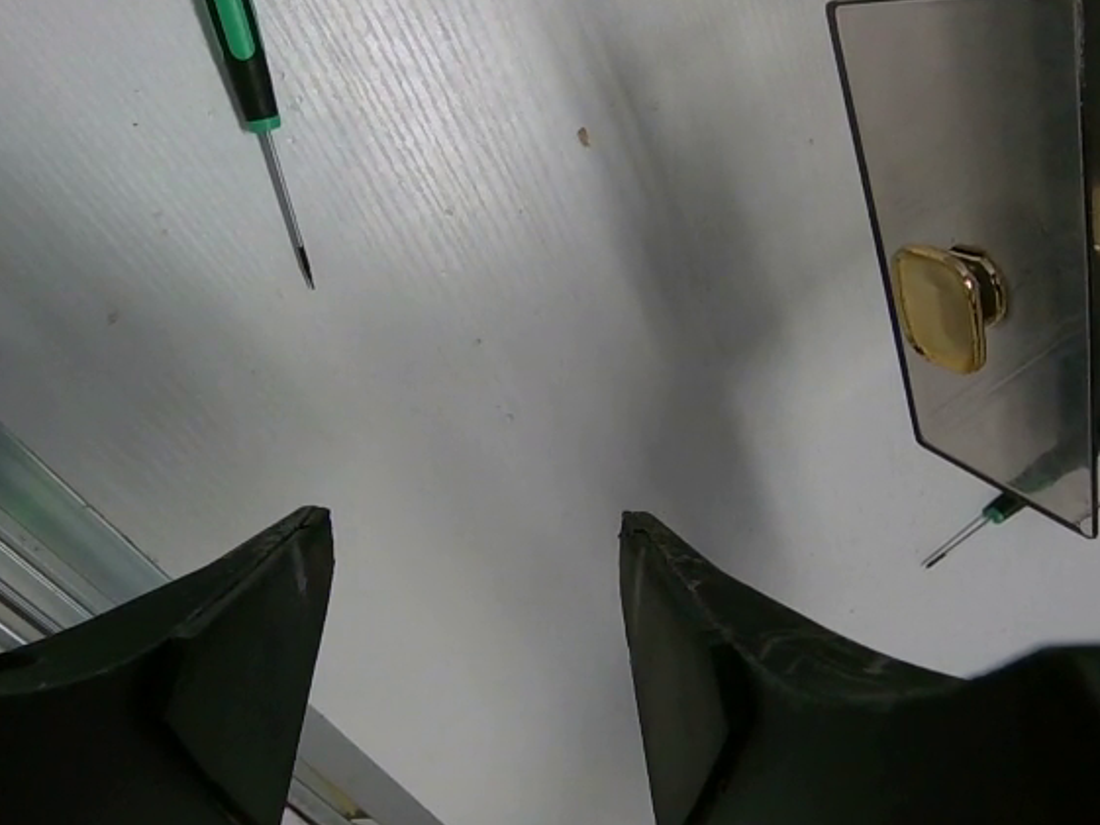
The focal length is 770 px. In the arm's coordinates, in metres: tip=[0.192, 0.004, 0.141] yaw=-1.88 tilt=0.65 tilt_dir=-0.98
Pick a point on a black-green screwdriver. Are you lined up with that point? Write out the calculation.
Black-green screwdriver: at (238, 20)
Spot straight below the gripper: (321, 355)
Gap right in the image ≈ -0.017 m
Gap up in the image ≈ 0.099 m
Image right, in the arm's axes = (cos(yaw), sin(yaw)) = (cos(-1.88), sin(-1.88)) = (-0.304, -0.953)
Image up, in the arm's axes = (-sin(yaw), cos(yaw)) = (0.953, -0.304)
Move = gap right × image right + gap up × image up = -0.017 × (-0.304, -0.953) + 0.099 × (0.953, -0.304) = (0.100, -0.014) m
New position = tip + move = (0.192, 0.004) + (0.100, -0.014) = (0.292, -0.010) m
Distance to move = √(0.100² + (-0.014)²) = 0.101 m
Lined up (within 0.02 m)? 0.101 ≥ 0.02, so no
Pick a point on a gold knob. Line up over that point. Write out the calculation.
Gold knob: at (950, 291)
Spot straight below the gripper: (321, 355)
Gap right in the image ≈ 0.139 m
Gap up in the image ≈ 0.033 m
Image right, in the arm's axes = (cos(yaw), sin(yaw)) = (cos(-1.88), sin(-1.88)) = (-0.304, -0.953)
Image up, in the arm's axes = (-sin(yaw), cos(yaw)) = (0.953, -0.304)
Move = gap right × image right + gap up × image up = 0.139 × (-0.304, -0.953) + 0.033 × (0.953, -0.304) = (-0.011, -0.142) m
New position = tip + move = (0.192, 0.004) + (-0.011, -0.142) = (0.181, -0.138) m
Distance to move = √((-0.011)² + (-0.142)²) = 0.142 m
Lined up before the move (within 0.02 m)? 0.142 ≥ 0.02, so no
